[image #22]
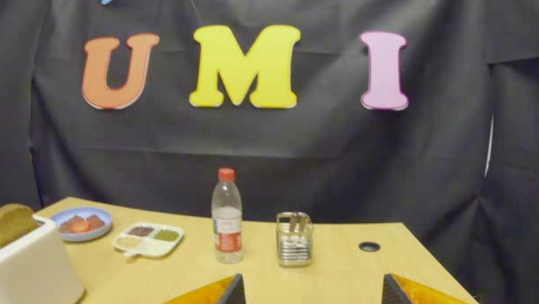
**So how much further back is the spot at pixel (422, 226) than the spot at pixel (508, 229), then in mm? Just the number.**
234

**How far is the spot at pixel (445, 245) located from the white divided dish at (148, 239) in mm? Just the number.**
990

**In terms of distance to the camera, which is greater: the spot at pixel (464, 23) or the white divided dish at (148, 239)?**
spot at pixel (464, 23)

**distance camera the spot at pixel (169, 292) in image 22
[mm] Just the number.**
450

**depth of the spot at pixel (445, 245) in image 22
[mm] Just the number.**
862

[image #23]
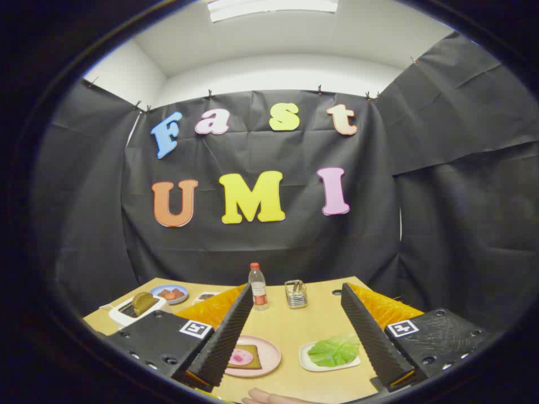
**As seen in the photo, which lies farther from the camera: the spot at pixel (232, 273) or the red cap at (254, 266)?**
spot at pixel (232, 273)

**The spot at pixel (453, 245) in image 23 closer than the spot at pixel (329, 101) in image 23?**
Yes

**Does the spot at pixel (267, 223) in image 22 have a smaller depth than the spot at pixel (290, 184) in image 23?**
Yes

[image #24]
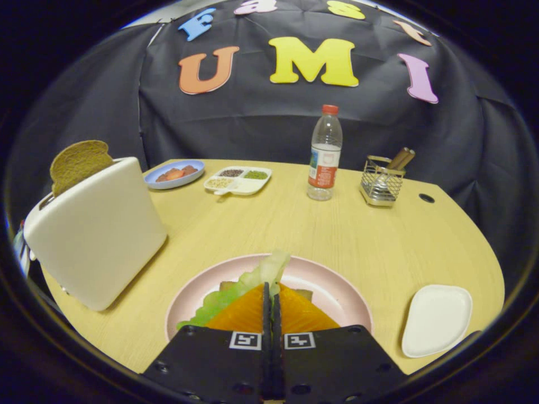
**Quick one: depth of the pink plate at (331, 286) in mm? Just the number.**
176

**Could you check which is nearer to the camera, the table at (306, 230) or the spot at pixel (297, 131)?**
table at (306, 230)

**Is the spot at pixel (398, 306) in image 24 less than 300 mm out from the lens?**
Yes

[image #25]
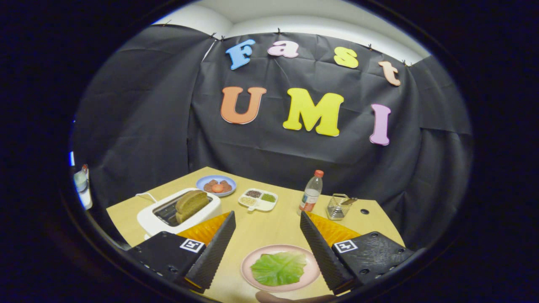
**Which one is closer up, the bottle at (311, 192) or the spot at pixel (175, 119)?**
bottle at (311, 192)

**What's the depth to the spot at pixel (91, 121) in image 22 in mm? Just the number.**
922

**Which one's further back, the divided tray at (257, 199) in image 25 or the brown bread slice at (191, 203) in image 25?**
divided tray

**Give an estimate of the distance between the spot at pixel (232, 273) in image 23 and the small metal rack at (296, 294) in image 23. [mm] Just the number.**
465

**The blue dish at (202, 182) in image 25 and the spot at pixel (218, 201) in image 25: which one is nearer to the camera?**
spot at pixel (218, 201) in image 25

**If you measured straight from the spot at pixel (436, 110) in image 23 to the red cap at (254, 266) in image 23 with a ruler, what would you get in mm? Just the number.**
1193

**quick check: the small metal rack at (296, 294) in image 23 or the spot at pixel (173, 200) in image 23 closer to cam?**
small metal rack at (296, 294) in image 23

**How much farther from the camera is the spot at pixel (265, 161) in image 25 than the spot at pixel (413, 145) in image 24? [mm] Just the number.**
335

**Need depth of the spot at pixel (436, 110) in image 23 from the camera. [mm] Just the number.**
479

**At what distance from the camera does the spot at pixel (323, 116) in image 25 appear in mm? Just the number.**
767

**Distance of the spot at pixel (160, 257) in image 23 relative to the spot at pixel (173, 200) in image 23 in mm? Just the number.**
422

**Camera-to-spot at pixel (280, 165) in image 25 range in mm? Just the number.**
861

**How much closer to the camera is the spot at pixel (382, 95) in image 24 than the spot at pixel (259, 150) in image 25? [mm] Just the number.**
391

